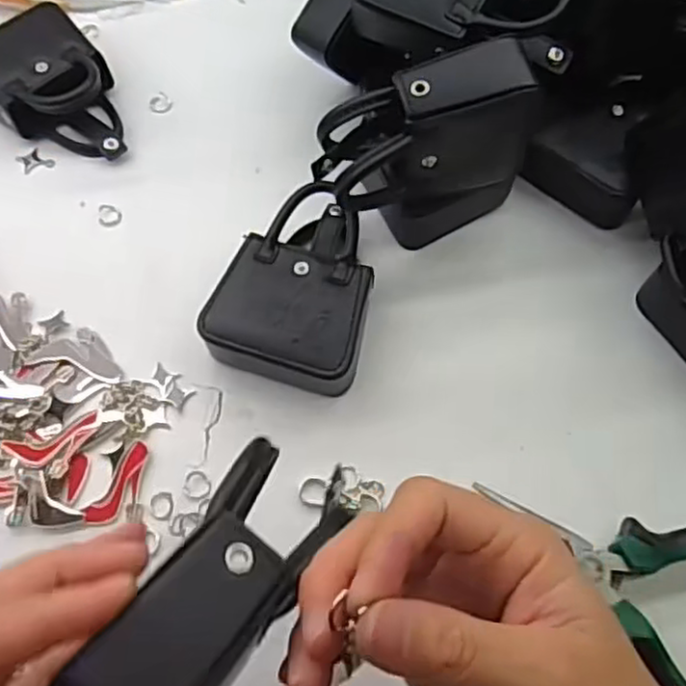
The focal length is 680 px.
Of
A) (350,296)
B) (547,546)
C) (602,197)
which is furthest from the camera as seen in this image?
(602,197)

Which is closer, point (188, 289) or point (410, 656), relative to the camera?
point (410, 656)

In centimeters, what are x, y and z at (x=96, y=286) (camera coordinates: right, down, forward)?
(-13.6, -3.2, 37.6)

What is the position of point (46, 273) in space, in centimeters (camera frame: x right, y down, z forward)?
(-16.4, -3.9, 37.6)

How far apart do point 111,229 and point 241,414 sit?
0.14 m

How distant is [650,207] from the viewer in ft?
1.15

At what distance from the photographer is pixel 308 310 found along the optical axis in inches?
12.92

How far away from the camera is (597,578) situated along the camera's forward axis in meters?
0.30

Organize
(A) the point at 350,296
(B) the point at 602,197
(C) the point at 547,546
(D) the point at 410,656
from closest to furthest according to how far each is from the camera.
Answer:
(D) the point at 410,656 → (C) the point at 547,546 → (A) the point at 350,296 → (B) the point at 602,197

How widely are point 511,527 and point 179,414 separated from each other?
0.620ft

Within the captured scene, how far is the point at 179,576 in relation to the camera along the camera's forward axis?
191 mm

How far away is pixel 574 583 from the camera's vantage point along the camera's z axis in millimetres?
206

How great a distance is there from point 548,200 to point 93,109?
28.5 centimetres

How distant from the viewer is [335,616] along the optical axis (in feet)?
0.59

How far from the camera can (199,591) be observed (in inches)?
7.48

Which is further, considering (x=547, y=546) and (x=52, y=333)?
(x=52, y=333)

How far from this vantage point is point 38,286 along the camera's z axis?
1.219ft

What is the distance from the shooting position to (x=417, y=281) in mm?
386

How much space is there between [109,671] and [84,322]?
0.732 feet

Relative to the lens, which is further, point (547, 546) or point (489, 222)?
point (489, 222)

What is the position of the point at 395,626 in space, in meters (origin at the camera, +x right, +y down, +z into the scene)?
(0.013, 0.071, 0.176)

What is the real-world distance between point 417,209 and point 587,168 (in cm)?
9.9

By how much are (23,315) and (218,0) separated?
265mm
